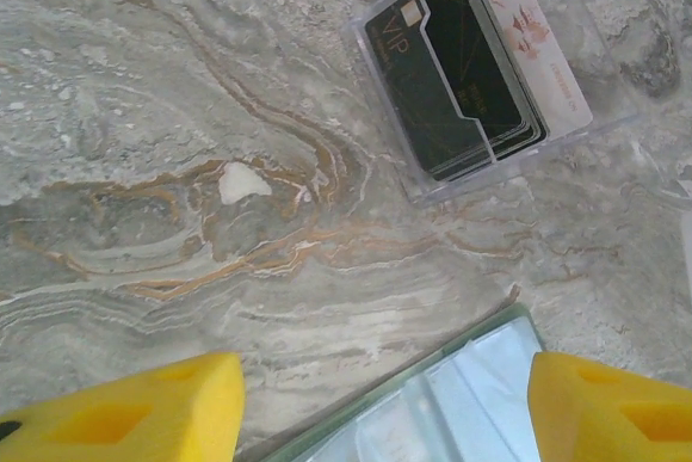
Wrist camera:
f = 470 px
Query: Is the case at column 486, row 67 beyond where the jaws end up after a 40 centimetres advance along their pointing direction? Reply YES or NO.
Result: NO
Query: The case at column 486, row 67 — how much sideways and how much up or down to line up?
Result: 4.6 centimetres right, then 3.5 centimetres up
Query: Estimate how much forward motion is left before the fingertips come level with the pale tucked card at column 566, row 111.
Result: 16.3 centimetres
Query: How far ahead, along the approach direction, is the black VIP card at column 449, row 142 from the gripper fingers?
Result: 14.9 centimetres
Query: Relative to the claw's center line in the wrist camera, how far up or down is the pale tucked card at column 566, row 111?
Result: 1.2 centimetres up
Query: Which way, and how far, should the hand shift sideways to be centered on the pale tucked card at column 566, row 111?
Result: 9.0 centimetres right
